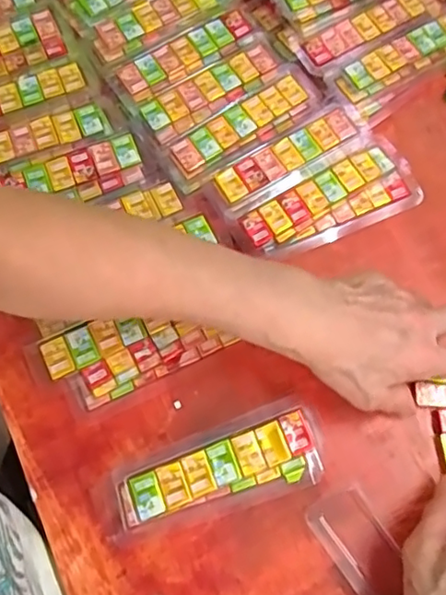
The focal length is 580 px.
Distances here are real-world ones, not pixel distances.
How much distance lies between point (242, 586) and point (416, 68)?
0.421 metres

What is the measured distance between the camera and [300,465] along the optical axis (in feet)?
1.281

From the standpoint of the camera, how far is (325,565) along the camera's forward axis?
0.396 meters

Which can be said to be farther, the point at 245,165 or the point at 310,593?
the point at 245,165

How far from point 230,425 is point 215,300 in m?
0.105

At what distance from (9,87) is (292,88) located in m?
0.228

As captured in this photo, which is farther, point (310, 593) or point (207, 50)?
point (207, 50)

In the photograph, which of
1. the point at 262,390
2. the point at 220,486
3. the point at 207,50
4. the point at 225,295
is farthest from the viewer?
the point at 207,50

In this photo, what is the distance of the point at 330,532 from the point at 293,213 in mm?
222

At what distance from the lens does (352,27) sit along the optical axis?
1.574ft

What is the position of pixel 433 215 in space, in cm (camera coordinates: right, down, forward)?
(17.3, -6.8, 46.5)

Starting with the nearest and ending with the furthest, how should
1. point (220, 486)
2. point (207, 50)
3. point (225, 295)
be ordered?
point (225, 295), point (220, 486), point (207, 50)

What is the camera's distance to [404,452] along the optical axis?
414mm

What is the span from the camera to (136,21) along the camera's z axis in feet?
1.524

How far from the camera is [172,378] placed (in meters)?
0.418

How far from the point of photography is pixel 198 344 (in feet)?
1.368

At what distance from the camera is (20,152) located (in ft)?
1.434

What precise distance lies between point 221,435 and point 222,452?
11 mm

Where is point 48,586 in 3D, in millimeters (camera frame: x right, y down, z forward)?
(-115, 189, 403)

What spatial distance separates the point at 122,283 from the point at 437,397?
0.811 feet

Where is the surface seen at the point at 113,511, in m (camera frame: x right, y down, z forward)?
(-0.073, 0.142, 0.403)

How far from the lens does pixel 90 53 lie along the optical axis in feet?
1.537

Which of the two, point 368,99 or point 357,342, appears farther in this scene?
point 368,99
